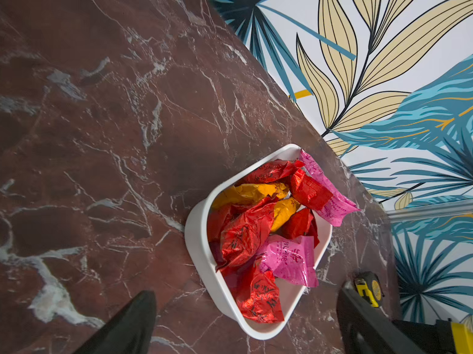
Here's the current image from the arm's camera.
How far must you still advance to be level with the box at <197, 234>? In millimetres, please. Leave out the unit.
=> 90
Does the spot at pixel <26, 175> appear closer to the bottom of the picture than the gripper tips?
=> no
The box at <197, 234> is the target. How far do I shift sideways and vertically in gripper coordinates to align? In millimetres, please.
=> left: 45, down: 41
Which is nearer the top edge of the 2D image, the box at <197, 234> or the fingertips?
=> the box at <197, 234>
